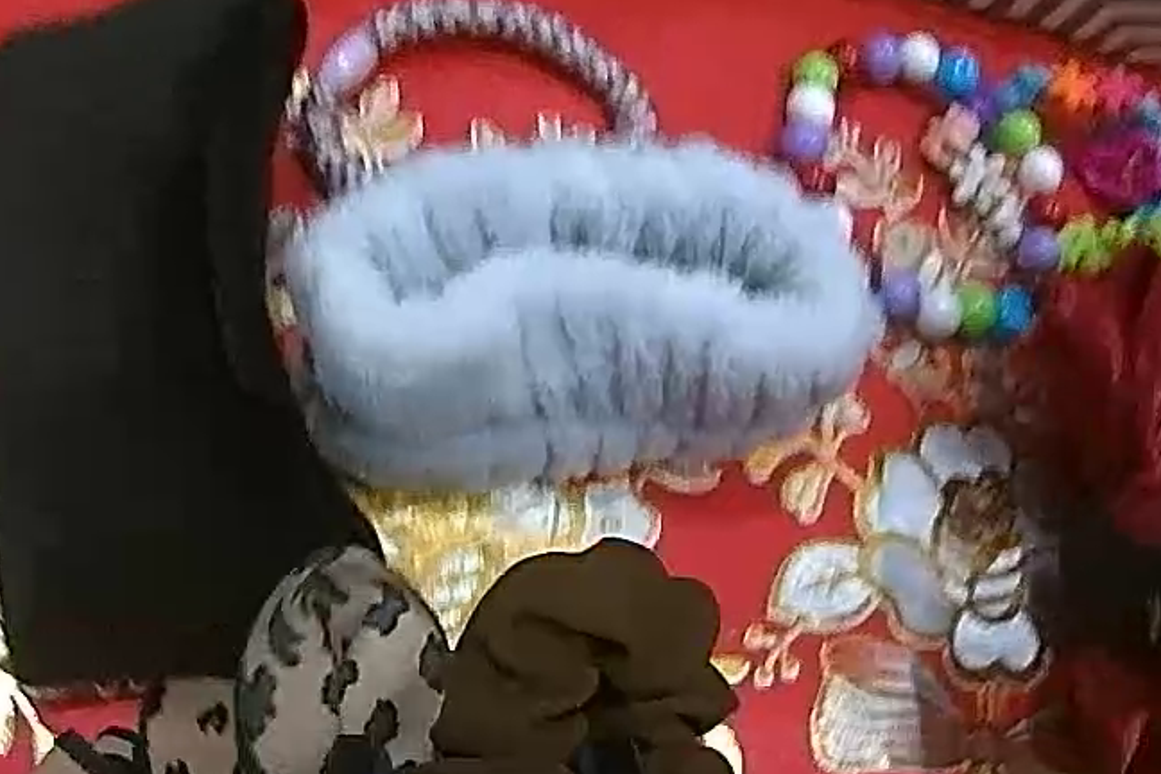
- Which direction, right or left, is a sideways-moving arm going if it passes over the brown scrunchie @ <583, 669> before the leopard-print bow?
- Left.
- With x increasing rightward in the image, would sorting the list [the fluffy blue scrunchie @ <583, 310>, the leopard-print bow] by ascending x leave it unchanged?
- No.
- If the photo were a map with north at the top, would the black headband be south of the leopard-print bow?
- No.
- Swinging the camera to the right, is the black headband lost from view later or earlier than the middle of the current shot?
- Earlier.
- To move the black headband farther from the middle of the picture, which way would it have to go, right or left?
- Left.
